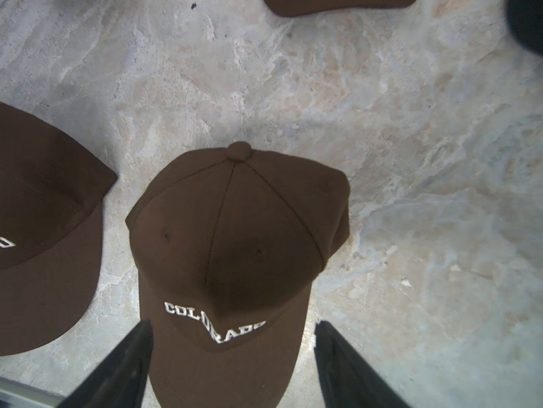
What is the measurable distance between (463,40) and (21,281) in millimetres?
464

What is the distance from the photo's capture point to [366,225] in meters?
0.230

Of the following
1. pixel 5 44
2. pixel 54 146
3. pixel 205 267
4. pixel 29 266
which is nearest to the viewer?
pixel 205 267

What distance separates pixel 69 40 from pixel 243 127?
8.65 inches

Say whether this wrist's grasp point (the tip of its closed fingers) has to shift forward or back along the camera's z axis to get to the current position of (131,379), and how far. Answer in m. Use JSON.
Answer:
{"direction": "back", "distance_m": 0.023}

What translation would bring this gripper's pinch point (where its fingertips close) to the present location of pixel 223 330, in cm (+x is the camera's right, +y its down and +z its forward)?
(-1.7, 2.5, 4.8)

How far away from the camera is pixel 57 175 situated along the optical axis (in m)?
0.168

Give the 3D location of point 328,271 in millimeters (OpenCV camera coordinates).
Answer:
(52, 60, 227)

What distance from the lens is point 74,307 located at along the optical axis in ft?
0.673

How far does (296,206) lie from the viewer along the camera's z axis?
0.436ft

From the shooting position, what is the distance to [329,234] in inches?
5.66

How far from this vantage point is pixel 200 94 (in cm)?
22.7

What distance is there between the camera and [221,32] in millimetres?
230

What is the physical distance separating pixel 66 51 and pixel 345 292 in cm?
37.9

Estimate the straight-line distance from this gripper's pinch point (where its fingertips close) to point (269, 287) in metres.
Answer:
0.039

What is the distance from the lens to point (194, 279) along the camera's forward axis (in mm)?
126

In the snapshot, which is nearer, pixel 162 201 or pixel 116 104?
pixel 162 201

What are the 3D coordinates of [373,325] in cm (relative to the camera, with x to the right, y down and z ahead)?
(9.1, 10.4, 22.7)

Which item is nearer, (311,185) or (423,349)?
(311,185)

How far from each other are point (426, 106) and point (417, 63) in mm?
39

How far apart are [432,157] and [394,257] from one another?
0.092 metres

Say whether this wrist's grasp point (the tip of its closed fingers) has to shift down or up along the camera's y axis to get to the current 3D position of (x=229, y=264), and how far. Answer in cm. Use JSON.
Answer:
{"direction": "up", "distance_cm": 1.9}

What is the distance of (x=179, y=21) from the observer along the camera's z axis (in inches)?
9.02

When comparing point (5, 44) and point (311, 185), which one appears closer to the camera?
point (311, 185)

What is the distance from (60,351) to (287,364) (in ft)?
0.783

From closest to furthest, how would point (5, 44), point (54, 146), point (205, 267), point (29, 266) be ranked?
1. point (205, 267)
2. point (54, 146)
3. point (29, 266)
4. point (5, 44)

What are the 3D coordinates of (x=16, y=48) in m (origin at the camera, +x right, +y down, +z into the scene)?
(-0.294, -0.168, 0.221)
